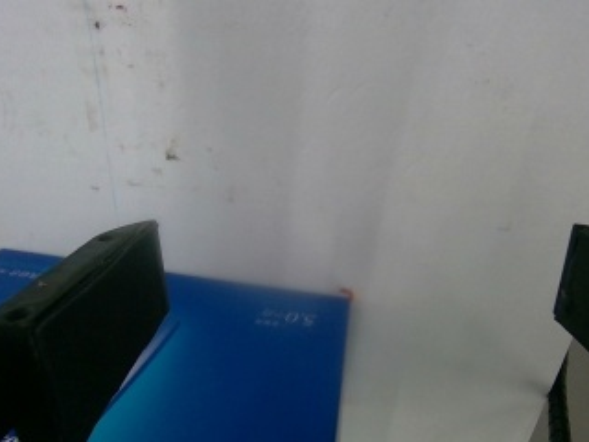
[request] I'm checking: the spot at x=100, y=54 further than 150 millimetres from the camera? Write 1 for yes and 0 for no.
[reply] 1
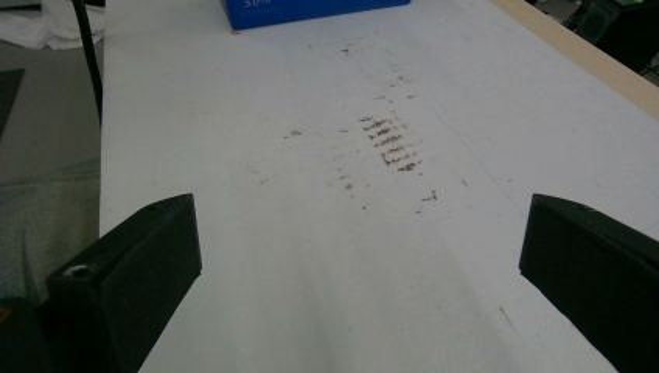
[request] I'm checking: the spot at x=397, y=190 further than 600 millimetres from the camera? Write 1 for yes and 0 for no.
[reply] 0
